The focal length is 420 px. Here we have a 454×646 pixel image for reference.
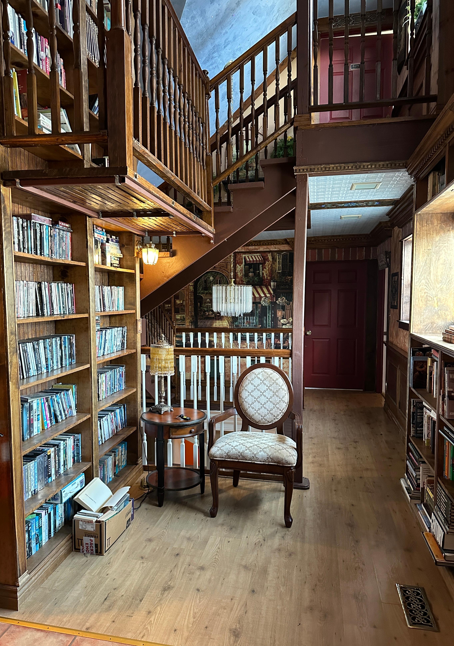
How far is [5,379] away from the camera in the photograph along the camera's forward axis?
6.69 feet

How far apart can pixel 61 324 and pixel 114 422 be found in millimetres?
1005

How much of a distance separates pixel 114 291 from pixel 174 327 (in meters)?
3.77

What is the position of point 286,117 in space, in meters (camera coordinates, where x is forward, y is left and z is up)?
(3.62, -0.52, 1.79)

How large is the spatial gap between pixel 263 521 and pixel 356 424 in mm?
2701

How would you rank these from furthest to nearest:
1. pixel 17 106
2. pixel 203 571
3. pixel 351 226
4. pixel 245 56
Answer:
pixel 351 226 > pixel 245 56 > pixel 203 571 > pixel 17 106

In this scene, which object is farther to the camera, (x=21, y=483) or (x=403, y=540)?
(x=403, y=540)

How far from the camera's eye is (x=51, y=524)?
2543 mm

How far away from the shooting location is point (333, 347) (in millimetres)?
7195

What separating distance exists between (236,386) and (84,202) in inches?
73.1

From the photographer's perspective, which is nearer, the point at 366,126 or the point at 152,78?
the point at 152,78

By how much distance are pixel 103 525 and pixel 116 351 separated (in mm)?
1412

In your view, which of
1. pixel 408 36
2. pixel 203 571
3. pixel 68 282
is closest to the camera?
pixel 203 571

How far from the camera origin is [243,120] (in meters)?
3.82

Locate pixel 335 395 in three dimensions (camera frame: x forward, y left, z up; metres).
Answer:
(6.82, -1.78, -1.19)

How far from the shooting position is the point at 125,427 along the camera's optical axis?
12.2ft

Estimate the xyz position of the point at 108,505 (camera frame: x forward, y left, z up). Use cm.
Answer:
(276, 79, -121)

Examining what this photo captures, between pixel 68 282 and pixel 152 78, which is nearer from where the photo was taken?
pixel 152 78

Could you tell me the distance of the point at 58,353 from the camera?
2715 mm

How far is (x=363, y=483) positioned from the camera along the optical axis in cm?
355

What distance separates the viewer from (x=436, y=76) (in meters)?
3.45

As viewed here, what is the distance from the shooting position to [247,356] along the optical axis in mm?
3639

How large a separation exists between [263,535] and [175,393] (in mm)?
3670
